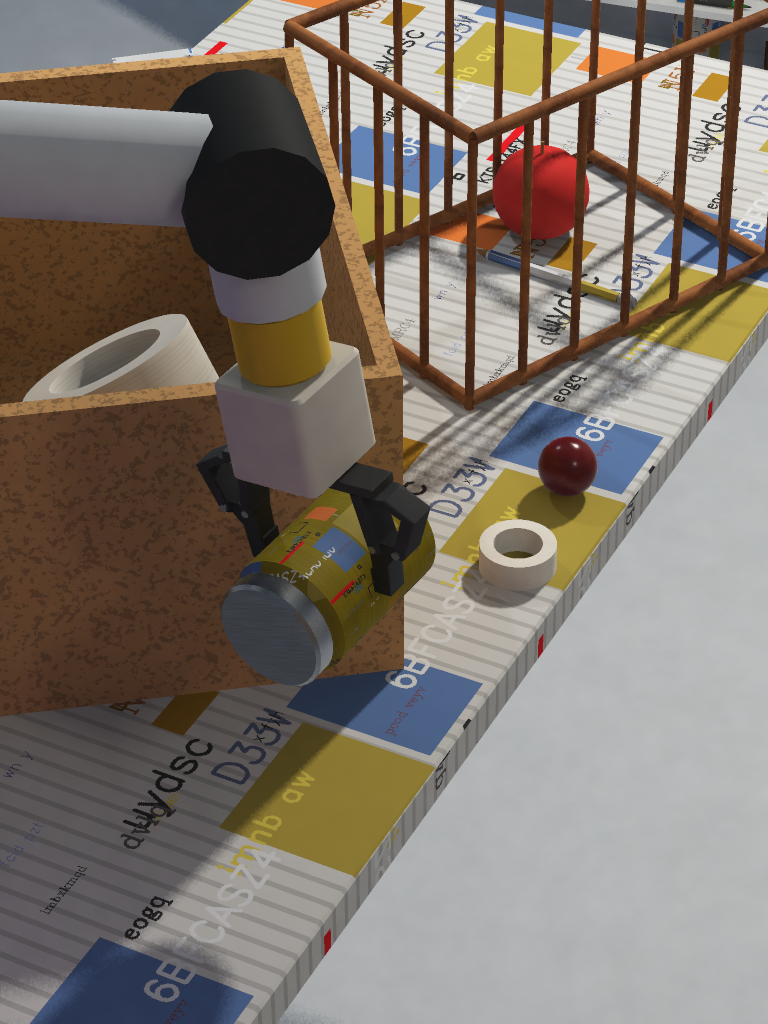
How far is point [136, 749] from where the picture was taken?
1.67 meters

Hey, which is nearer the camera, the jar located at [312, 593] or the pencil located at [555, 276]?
the jar

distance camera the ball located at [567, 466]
1.84 meters

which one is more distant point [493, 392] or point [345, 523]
point [493, 392]

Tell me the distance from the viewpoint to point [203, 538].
1.64 meters

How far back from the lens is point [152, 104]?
1.90 meters

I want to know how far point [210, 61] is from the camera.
1.90 meters

